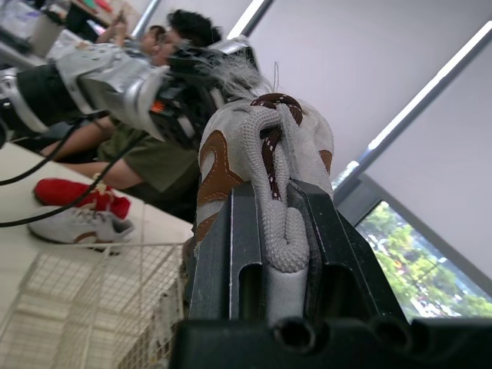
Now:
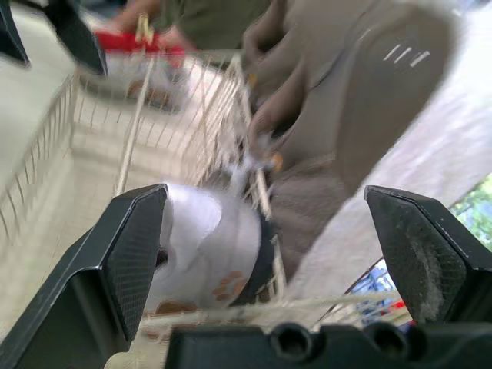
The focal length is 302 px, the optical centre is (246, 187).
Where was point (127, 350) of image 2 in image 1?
out of view
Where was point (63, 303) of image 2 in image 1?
on the gripper
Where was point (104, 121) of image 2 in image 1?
[52, 279]
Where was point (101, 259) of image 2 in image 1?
on the gripper
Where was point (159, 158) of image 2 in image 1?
[99, 316]
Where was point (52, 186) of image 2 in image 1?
out of view
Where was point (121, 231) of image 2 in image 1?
on the gripper
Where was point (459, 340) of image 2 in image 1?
on the gripper
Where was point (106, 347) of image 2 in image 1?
on the gripper
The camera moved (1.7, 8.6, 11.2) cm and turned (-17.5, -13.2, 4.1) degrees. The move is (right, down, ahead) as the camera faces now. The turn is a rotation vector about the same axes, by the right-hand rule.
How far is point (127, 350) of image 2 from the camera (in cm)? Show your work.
Match in image 1: out of view, so can't triangulate
Depth by eye: about 7.2 cm
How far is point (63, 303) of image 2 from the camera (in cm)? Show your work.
Match in image 1: it moves with the camera, so can't triangulate
Depth by eye: about 5.5 cm
